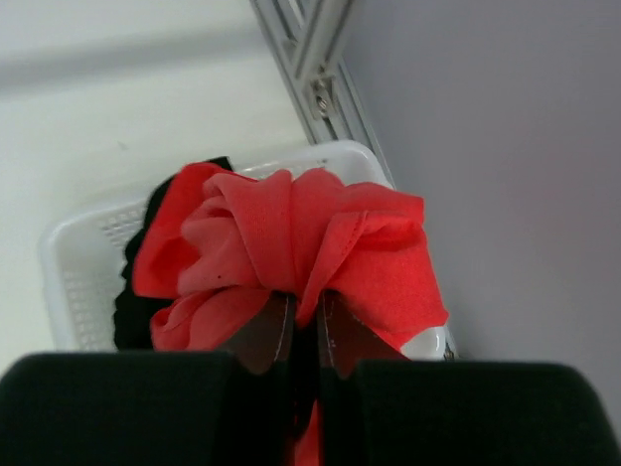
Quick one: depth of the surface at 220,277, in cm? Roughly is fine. 14
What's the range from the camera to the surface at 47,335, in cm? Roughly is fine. 42
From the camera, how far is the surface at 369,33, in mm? 527
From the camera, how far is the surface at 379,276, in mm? 120
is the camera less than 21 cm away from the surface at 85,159 No
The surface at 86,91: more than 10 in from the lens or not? Yes
